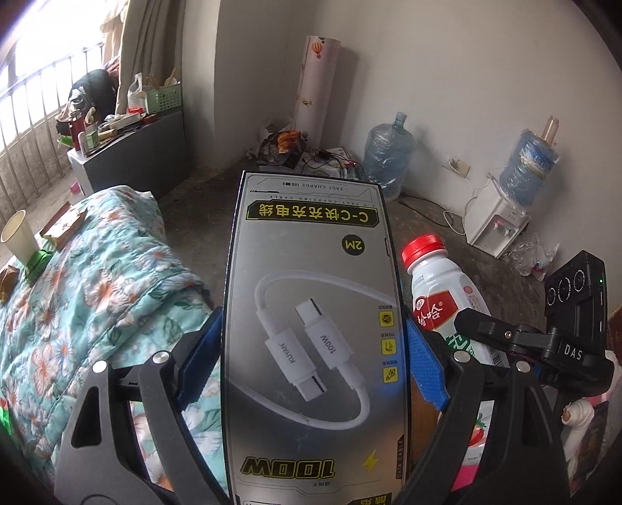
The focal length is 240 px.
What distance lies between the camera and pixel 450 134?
110.5 cm

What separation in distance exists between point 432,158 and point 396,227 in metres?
0.53

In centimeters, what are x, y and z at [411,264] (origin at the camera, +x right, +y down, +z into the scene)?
(8.1, 1.4, 18.2)

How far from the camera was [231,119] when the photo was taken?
1136 millimetres

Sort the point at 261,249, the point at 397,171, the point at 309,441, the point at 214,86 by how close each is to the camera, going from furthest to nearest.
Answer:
the point at 397,171 → the point at 214,86 → the point at 261,249 → the point at 309,441

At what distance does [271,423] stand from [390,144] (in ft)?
4.14

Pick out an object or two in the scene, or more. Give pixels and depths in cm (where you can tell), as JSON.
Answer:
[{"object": "grey charging-cable box", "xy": [313, 310]}, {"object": "dispenser", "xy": [493, 222], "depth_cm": 103.9}, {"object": "paper cup", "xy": [17, 236]}, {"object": "floral quilt", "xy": [77, 310]}, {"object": "bottle", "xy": [439, 287], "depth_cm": 15.5}, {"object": "grey cabinet", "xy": [136, 155], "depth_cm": 79.1}]

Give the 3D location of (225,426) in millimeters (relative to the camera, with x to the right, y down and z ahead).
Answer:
(-35, 73, 71)

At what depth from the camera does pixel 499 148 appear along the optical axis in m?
0.99

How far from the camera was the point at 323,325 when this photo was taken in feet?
0.31

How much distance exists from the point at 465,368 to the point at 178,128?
1314mm

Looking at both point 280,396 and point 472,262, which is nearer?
point 280,396

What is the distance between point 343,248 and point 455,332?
0.337ft

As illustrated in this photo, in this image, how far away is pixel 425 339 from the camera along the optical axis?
0.276 ft

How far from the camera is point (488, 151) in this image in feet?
3.39

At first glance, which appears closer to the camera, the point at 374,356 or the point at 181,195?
the point at 374,356

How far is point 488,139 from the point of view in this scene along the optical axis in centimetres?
99.3

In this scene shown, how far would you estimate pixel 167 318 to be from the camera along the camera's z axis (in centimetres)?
21.8
